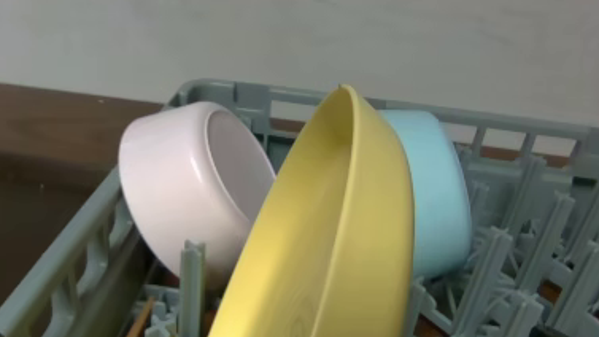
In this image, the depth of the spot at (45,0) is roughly 58.0 centimeters.
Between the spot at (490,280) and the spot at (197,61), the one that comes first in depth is the spot at (490,280).
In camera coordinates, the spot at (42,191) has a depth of 42.4 centimeters.
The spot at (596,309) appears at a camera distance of 37.5 centimeters.
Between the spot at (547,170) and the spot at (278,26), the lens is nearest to the spot at (547,170).
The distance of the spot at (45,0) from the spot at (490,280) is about 55.3 centimeters.
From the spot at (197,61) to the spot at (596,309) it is 45.6 centimeters.
